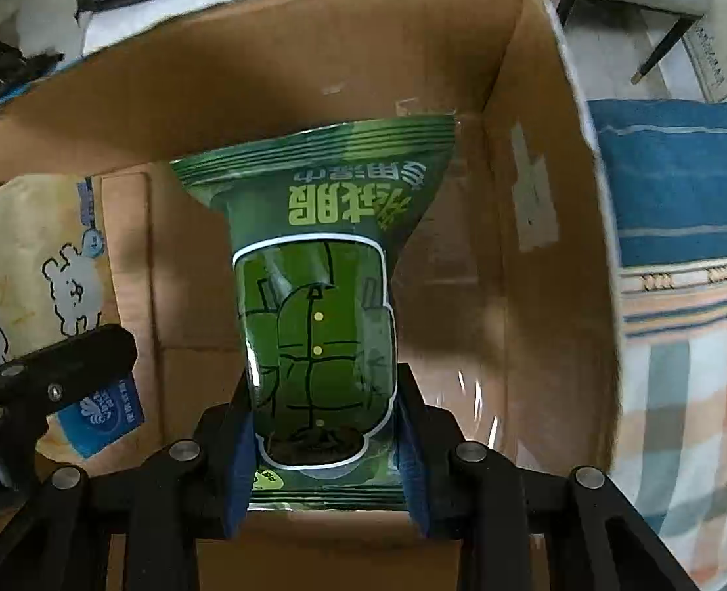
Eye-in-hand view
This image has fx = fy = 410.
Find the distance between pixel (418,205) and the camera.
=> 0.10 m.
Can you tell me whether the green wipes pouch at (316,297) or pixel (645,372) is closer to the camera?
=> That would be the green wipes pouch at (316,297).
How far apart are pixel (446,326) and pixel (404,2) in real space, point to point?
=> Best guess: 0.15 m.
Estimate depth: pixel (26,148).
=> Looks like 0.16 m.
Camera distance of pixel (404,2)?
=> About 0.11 m.
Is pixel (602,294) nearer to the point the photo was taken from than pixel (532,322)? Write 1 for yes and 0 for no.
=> 1
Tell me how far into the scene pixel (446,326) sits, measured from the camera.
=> Around 0.20 m.
